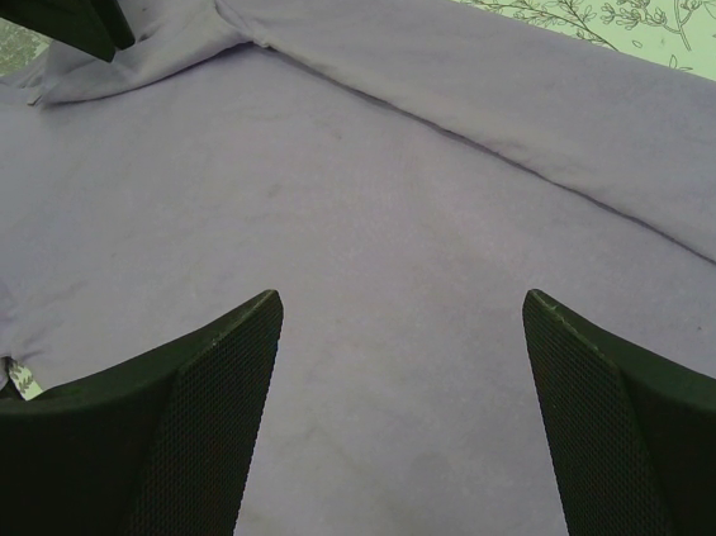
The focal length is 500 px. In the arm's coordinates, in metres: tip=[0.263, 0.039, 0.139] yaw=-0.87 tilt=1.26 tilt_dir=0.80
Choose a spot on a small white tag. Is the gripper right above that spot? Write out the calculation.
Small white tag: at (20, 374)
Where the gripper would land: (470, 358)
Gap right in the image ≈ -0.320 m
Gap up in the image ≈ -0.001 m
Image right, in the arm's axes = (cos(yaw), sin(yaw)) = (cos(-0.87), sin(-0.87)) = (0.645, -0.764)
Image up, in the arm's axes = (-sin(yaw), cos(yaw)) = (0.764, 0.645)
Move = gap right × image right + gap up × image up = -0.320 × (0.645, -0.764) + (-0.001) × (0.764, 0.645) = (-0.207, 0.244) m
Goal = tip + move = (0.263, 0.039) + (-0.207, 0.244) = (0.056, 0.283) m
Distance to move = √((-0.207)² + 0.244²) = 0.320 m
Lined up (within 0.02 m)? 0.320 ≥ 0.02, so no
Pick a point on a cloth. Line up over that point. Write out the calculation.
Cloth: at (299, 133)
Where the gripper would land: (470, 358)
Gap right in the image ≈ -0.111 m
Gap up in the image ≈ 0.155 m
Image right, in the arm's axes = (cos(yaw), sin(yaw)) = (cos(-0.87), sin(-0.87)) = (0.645, -0.764)
Image up, in the arm's axes = (-sin(yaw), cos(yaw)) = (0.764, 0.645)
Move = gap right × image right + gap up × image up = -0.111 × (0.645, -0.764) + 0.155 × (0.764, 0.645) = (0.047, 0.185) m
Goal = tip + move = (0.263, 0.039) + (0.047, 0.185) = (0.310, 0.224) m
Distance to move = √(0.047² + 0.185²) = 0.191 m
Lined up already (within 0.02 m)? 0.191 ≥ 0.02, so no
